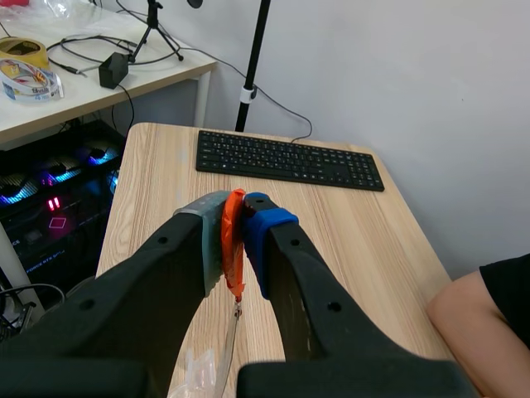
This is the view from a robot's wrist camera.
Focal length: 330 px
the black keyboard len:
41.1 centimetres
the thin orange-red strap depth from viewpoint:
11.8 centimetres
